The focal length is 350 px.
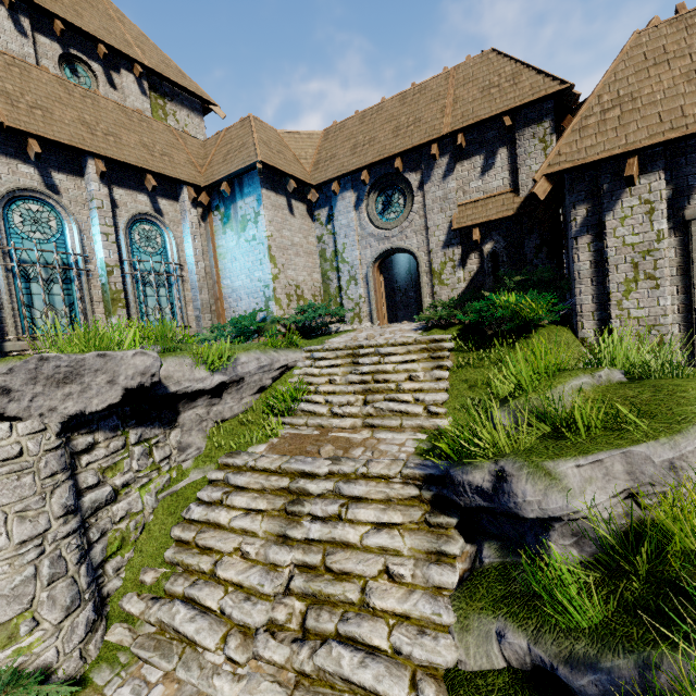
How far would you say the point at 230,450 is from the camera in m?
7.78

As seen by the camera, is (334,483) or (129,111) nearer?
(334,483)

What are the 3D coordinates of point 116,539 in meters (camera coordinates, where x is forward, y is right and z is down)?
(5.75, -3.82, 3.17)

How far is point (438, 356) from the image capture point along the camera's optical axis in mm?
8680

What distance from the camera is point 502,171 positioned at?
35.9 ft

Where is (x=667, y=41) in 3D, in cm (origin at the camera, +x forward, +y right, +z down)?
(744, 682, -654)

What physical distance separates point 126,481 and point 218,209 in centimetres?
1074

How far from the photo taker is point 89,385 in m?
5.48

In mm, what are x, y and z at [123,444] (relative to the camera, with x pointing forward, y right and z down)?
(6309, -4071, 1745)

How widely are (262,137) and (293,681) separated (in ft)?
50.5

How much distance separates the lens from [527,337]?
27.0 ft

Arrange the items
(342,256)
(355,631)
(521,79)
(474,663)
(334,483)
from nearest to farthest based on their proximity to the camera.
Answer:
(474,663), (355,631), (334,483), (521,79), (342,256)

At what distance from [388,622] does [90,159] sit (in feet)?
43.5

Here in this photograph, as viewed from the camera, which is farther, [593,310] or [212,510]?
[593,310]

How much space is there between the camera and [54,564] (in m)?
4.62

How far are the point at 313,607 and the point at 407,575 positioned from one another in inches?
51.3

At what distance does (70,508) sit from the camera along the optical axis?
5.03 metres

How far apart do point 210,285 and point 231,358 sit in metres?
6.57

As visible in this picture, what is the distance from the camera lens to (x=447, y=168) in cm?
1161

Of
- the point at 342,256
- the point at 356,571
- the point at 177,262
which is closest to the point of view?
the point at 356,571

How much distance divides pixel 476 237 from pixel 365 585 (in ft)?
32.4

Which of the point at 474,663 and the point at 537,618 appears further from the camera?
the point at 474,663

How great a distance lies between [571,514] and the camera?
11.4ft
